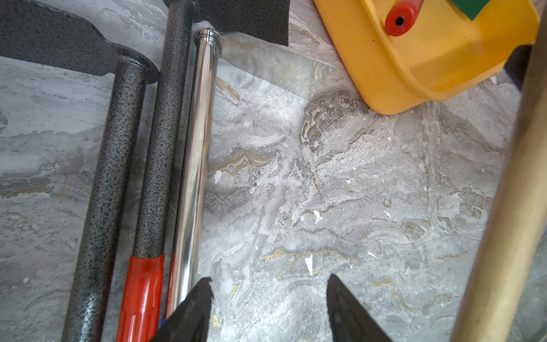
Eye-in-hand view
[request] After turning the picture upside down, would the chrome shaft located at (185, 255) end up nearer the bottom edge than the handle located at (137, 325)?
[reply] yes
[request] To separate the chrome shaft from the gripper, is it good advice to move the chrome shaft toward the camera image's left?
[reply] yes
